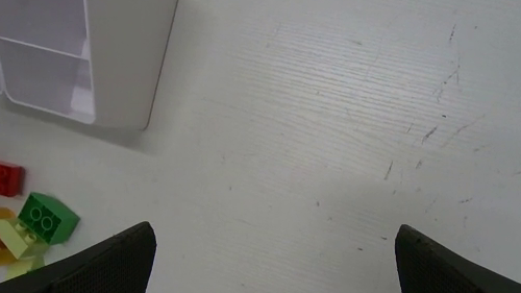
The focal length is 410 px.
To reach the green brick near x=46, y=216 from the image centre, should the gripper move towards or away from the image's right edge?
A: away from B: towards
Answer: A
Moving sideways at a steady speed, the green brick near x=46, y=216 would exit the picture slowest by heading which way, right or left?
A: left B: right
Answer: B
